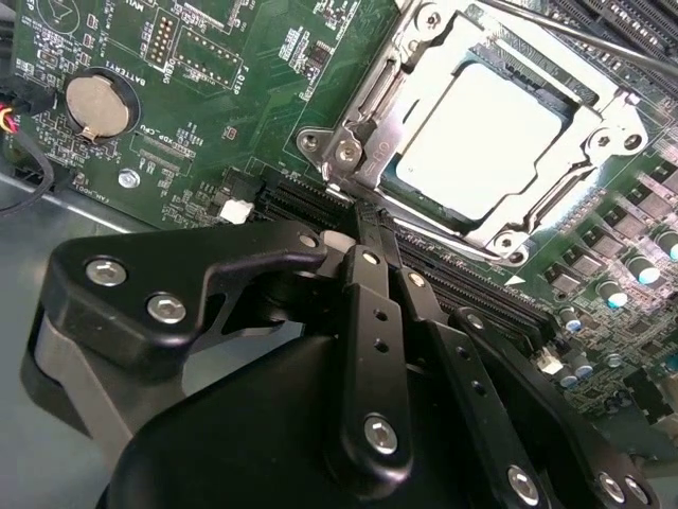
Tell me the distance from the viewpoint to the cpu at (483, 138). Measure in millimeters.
Approximately 134 millimetres
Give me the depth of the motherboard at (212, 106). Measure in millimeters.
Approximately 140 millimetres
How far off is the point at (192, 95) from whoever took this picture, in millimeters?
Approximately 138 millimetres
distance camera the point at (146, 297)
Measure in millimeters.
Approximately 69 millimetres
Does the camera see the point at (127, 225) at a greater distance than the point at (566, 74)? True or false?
True
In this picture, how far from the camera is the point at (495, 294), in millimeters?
Approximately 178 millimetres
